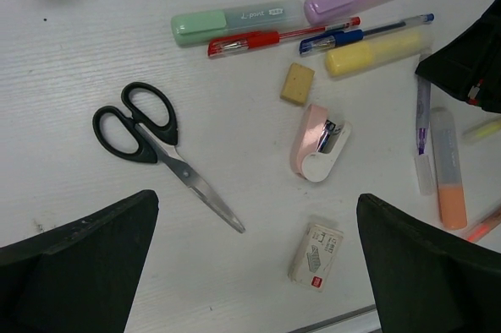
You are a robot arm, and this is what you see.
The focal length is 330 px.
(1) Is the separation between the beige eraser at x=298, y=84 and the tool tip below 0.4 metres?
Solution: Yes
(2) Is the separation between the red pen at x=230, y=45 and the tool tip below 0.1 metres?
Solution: No
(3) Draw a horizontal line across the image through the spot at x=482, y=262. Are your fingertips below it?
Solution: No
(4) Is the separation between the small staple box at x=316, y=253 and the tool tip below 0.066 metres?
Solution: No
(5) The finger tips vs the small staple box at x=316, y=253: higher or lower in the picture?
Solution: Higher
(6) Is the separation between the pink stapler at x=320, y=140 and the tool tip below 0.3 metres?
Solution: Yes
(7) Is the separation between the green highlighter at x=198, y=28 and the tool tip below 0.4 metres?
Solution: Yes
